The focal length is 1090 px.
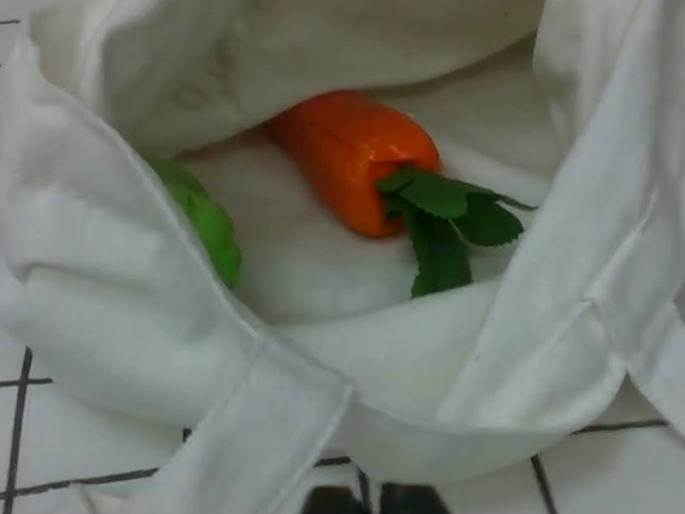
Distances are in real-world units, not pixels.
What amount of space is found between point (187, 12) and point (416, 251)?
10.4 cm

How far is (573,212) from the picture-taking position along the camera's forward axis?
0.915ft

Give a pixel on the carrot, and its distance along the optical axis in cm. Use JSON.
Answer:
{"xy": [351, 157], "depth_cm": 35.5}

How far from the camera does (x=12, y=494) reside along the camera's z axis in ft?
0.93

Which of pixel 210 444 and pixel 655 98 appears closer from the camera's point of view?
pixel 210 444

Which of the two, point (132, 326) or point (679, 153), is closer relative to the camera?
point (132, 326)

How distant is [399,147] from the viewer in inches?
13.97

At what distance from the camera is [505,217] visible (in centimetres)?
32.5

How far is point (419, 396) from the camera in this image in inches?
11.32

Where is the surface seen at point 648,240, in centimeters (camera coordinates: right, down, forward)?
(8.0, -0.4, 28.6)

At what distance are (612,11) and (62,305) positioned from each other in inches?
6.68

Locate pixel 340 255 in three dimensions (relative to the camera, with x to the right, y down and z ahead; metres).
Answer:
(-0.001, -0.001, 0.357)

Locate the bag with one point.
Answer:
(345, 378)

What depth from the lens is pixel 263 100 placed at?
1.241 ft

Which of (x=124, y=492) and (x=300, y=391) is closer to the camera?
(x=300, y=391)

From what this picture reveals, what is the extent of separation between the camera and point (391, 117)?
368 millimetres

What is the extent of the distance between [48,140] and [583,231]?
0.436 feet

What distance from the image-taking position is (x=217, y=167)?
15.53 inches

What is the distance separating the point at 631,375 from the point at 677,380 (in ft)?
0.05
